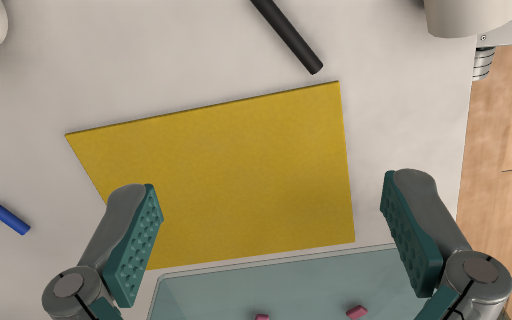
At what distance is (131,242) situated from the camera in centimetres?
9.9

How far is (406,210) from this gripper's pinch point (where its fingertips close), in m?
0.041

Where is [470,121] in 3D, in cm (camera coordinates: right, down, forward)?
(69.6, -12.5, 122.0)

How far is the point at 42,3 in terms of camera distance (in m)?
0.313

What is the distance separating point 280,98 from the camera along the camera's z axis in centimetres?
35.5

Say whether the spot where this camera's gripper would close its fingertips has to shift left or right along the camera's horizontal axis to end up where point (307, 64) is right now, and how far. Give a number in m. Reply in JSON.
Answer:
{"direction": "right", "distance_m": 0.041}

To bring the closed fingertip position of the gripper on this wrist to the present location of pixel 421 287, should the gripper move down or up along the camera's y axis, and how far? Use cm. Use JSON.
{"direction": "down", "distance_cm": 2.0}

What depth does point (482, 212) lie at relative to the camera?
144.8 centimetres

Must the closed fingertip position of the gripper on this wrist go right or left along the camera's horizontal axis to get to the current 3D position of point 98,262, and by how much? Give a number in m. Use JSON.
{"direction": "left", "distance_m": 0.043}

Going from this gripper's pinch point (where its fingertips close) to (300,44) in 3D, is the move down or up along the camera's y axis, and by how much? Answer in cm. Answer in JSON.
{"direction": "up", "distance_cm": 10.8}

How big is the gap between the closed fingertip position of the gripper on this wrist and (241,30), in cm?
23.8

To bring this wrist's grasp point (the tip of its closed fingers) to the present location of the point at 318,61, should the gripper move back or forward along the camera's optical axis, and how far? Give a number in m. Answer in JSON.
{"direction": "forward", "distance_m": 0.207}

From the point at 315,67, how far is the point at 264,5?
0.068m

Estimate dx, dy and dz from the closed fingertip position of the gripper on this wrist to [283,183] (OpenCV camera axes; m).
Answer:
(0.026, 0.015, 0.295)

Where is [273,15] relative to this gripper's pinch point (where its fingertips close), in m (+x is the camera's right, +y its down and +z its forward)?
(0.010, -0.127, 0.183)

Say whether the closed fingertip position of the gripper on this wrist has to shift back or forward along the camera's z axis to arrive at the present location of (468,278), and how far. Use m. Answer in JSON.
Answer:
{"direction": "back", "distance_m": 0.040}

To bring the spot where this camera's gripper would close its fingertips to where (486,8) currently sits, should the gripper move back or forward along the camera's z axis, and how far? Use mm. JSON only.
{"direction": "forward", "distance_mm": 134}

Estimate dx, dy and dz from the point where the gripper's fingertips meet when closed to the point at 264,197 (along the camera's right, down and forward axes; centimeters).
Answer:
(0.6, 3.2, 30.8)
